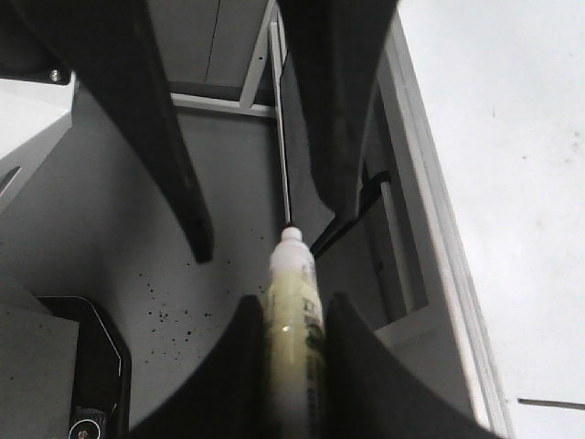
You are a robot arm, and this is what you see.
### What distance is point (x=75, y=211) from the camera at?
43.0 in

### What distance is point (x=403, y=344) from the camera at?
16.2 in

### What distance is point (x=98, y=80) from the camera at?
3.4 in

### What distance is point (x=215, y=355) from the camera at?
3.4 in

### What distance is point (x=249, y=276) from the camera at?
45.0 in

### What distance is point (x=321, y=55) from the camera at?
4.1 in

